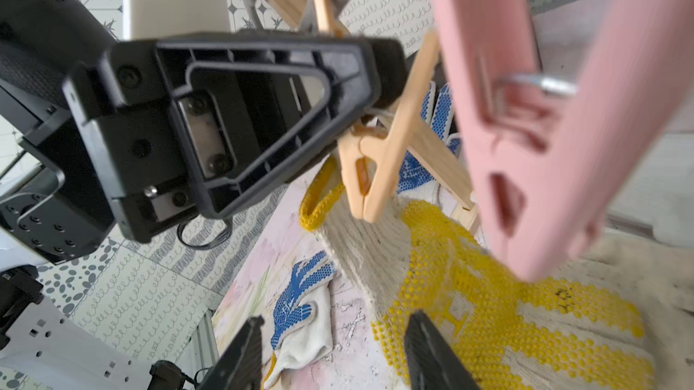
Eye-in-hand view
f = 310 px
If this image were rotated 180 degrees, which side of the gripper would the yellow-dotted glove at (548, 342) be on, right or left? left
With equal real widths, which would appear narrower in the image: the blue-dotted glove at (312, 272) or the yellow-dotted glove at (548, 342)? the blue-dotted glove
In an unmirrored copy of the camera image, which side of the yellow-dotted glove at (548, 342) would the blue-dotted glove at (312, 272) appear on: left or right? left
